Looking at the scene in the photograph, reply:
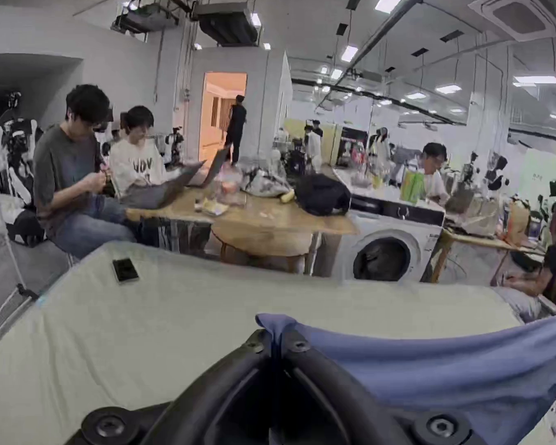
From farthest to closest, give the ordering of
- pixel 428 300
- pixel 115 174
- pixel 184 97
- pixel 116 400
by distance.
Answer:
pixel 184 97 > pixel 115 174 > pixel 428 300 > pixel 116 400

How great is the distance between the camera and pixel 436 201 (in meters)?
1.570

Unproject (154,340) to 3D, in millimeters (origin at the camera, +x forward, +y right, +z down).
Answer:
(502, -320, 305)

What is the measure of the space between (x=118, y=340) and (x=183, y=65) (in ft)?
20.176

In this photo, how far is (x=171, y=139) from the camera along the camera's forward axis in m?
2.966

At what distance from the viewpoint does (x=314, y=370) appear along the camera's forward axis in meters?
0.074

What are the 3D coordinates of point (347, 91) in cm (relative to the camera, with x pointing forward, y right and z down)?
(674.3, 230.7, -433.7)

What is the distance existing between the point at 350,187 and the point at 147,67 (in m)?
5.766

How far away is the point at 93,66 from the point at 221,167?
4323mm

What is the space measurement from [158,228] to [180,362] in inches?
34.66

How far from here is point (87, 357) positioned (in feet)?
1.246

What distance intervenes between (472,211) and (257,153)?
204.93 inches

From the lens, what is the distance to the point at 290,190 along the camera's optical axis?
1.187 m

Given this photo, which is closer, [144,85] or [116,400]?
[116,400]

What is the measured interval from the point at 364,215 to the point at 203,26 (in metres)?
5.083

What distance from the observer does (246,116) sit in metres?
5.469

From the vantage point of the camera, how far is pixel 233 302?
705 millimetres

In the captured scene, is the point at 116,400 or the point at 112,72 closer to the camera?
the point at 116,400

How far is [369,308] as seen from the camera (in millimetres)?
750

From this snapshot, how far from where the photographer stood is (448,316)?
2.336 ft

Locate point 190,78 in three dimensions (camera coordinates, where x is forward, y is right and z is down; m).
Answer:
(4.971, -2.193, -3.691)

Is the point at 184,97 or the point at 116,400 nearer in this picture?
the point at 116,400

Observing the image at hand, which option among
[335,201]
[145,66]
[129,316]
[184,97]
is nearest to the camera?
[129,316]
